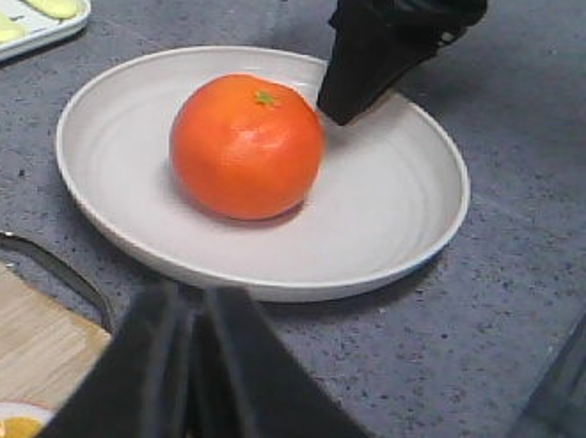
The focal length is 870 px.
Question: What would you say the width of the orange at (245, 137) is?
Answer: The orange at (245, 137) measures 7.0 centimetres across.

